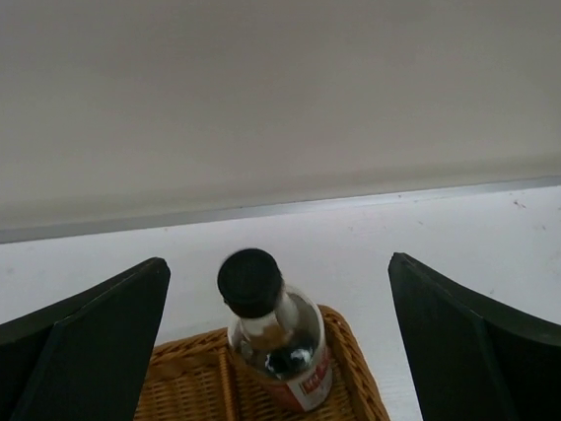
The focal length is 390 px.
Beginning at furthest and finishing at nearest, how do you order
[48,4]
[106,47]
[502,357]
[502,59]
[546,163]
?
[546,163] → [502,59] → [106,47] → [48,4] → [502,357]

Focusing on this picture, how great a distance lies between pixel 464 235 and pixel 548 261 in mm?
97

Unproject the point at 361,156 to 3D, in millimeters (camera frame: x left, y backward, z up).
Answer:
(-104, -495, 69)

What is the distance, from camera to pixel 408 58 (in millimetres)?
384

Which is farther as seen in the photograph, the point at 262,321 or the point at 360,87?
the point at 360,87

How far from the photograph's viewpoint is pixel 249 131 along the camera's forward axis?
0.45m

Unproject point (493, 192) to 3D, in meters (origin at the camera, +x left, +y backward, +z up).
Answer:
(-0.287, -0.513, 0.024)

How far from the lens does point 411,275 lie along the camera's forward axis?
0.397 ft

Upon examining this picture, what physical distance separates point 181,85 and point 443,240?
1.163 ft

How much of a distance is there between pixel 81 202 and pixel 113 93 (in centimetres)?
20.7

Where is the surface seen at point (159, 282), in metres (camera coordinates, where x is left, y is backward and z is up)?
(0.044, -0.140, -0.026)

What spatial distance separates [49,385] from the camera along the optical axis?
7.8 centimetres

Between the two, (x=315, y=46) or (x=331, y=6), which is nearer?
(x=331, y=6)

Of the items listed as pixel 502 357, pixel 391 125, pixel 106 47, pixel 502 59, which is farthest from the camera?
pixel 391 125

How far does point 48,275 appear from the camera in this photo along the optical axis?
513 millimetres

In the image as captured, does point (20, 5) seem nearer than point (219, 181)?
Yes

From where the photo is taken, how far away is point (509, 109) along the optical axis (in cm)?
44.1

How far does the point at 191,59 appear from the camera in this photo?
1.235 ft

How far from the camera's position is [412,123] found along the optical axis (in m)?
0.45

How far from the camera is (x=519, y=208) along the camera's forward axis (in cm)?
49.3

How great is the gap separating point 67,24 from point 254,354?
323 mm

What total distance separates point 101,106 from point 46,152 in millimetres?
108

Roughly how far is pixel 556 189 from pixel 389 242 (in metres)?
0.24
